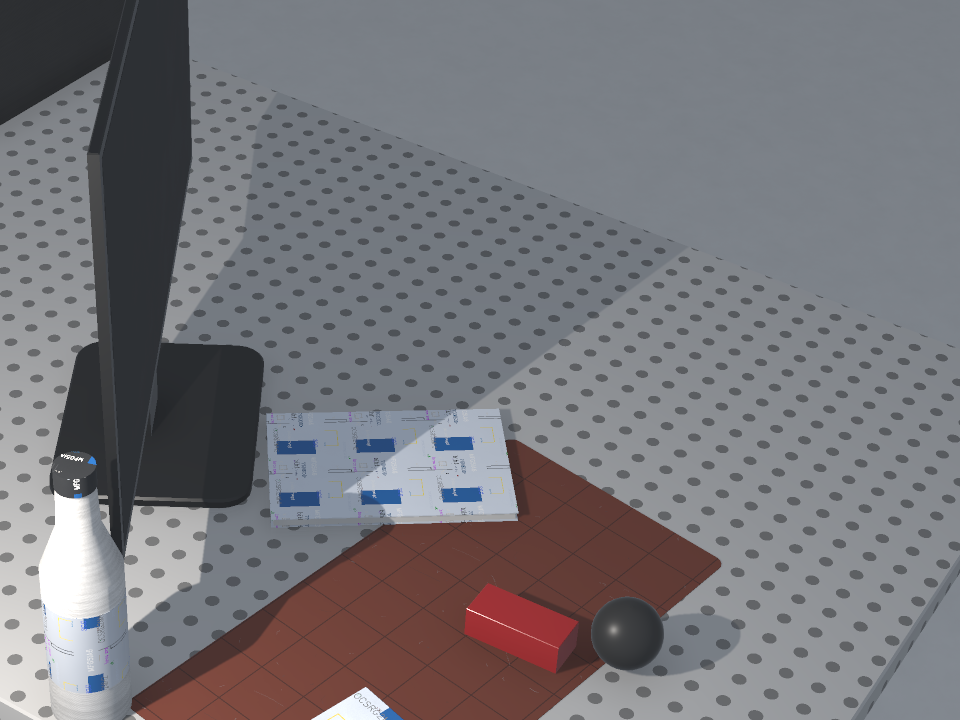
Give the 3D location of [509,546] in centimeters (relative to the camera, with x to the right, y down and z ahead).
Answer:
(2.5, 15.5, 173.1)

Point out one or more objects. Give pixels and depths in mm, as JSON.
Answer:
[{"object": "monitor", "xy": [134, 296], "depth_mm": 1551}, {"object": "ball", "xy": [627, 633], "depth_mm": 1588}]

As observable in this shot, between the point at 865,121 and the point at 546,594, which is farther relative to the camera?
the point at 865,121

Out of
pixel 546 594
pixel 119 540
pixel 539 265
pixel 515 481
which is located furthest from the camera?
pixel 539 265

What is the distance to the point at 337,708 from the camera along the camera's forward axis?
1472 millimetres

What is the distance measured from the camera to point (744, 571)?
1.724 m

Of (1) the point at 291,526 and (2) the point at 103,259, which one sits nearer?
(2) the point at 103,259

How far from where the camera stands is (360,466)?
1.788m

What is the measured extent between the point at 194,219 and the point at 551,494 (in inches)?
20.93

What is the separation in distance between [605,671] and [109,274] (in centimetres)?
51.0

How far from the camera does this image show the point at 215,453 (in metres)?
1.790

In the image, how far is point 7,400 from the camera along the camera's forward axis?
184.7 cm

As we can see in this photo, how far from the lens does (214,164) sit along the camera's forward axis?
218.1 cm

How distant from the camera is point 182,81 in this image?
1870mm

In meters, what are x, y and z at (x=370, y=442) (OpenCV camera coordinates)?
(-0.095, 0.072, 1.814)

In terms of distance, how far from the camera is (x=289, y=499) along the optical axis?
1.748 meters

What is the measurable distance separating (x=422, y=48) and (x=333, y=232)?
232.1 cm

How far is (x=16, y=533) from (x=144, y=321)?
0.738 feet
